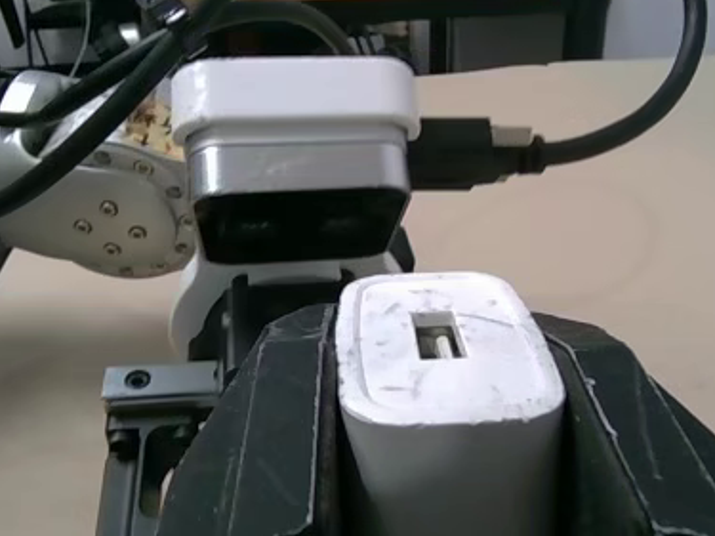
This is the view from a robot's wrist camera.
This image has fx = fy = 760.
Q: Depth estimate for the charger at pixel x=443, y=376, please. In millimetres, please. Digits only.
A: 72
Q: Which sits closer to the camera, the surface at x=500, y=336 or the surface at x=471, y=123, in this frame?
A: surface at x=500, y=336
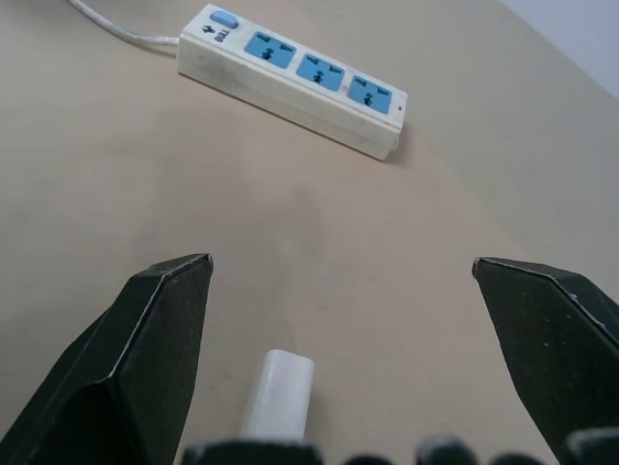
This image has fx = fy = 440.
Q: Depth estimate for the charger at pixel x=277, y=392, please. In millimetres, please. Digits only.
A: 161
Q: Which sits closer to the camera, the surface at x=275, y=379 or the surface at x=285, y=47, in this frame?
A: surface at x=275, y=379
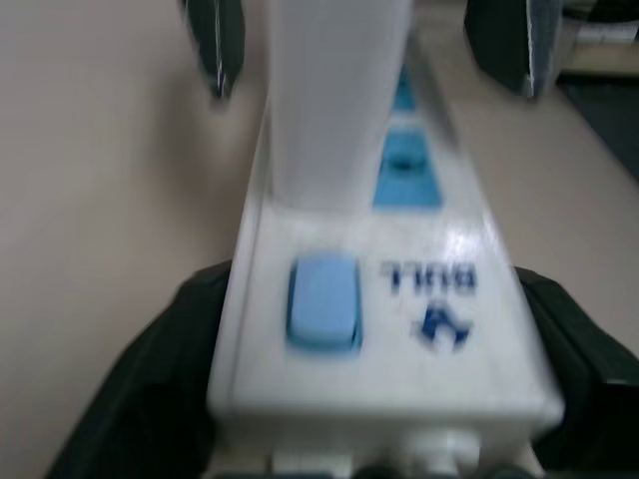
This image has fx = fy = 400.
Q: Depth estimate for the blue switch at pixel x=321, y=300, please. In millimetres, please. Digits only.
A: 69
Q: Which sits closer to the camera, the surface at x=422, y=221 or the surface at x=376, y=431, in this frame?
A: surface at x=376, y=431
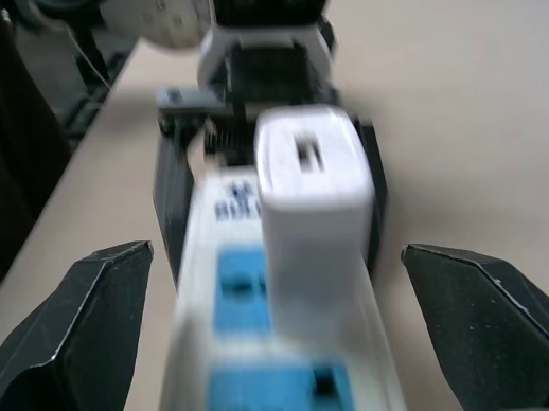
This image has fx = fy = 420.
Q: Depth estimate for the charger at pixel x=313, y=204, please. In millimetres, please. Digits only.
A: 86
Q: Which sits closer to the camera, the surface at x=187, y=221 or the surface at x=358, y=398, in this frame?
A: surface at x=358, y=398
